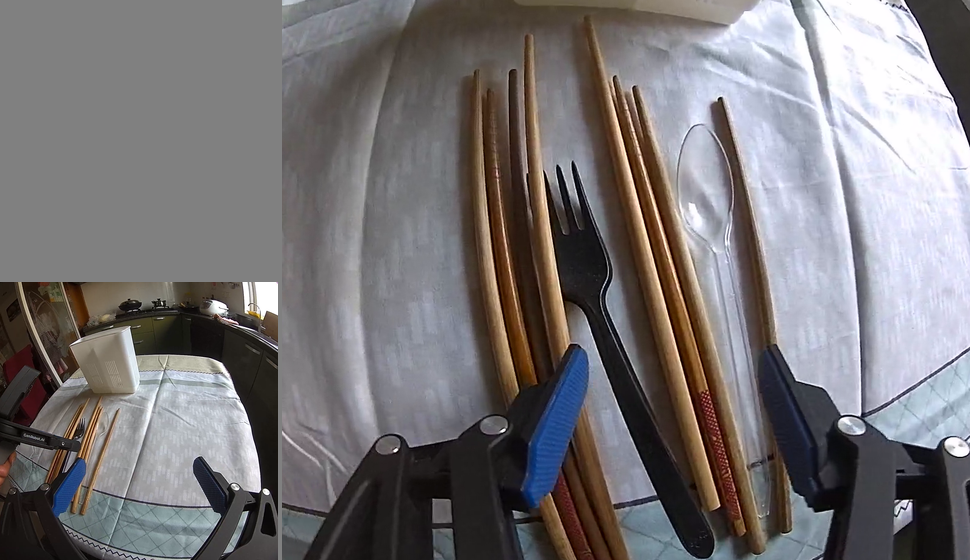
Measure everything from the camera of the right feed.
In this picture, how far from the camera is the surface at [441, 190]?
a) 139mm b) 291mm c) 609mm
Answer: a)
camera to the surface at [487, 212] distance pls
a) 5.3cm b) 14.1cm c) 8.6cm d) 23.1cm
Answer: b)
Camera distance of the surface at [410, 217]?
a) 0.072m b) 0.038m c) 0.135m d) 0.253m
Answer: c)
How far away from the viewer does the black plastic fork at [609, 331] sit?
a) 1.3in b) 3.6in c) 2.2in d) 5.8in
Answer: d)
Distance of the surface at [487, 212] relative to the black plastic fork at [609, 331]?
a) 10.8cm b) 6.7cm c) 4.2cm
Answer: b)
